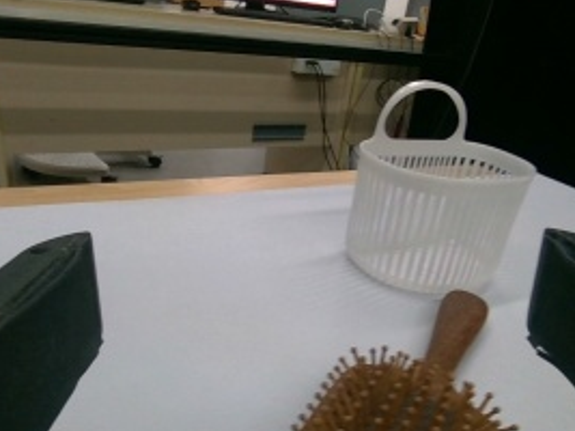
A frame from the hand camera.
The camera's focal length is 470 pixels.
How far away does pixel 37,20 sit from the point where this was shot?
(a) 2.00 m
(b) 4.25 m
(c) 9.02 m
(d) 0.94 m
d
I'd like to know which is nearer the camera: pixel 179,14 or pixel 369,113.
(a) pixel 369,113
(b) pixel 179,14
b
What distance is pixel 343,106 from the camera at?
(a) 8.20 m
(b) 3.73 m
(c) 0.78 m
(d) 1.70 m
d
What's the z-distance of pixel 93,78 from the camera?
(a) 0.91 m
(b) 1.30 m
(c) 0.45 m
(d) 0.64 m
b
Which is closer to where the photo was taken from, pixel 188,7 or pixel 16,3?
(a) pixel 188,7
(b) pixel 16,3
b
What's the 3D distance pixel 37,20 to pixel 93,78?
(a) 0.14 m
(b) 0.36 m
(c) 0.23 m
(d) 0.57 m
b
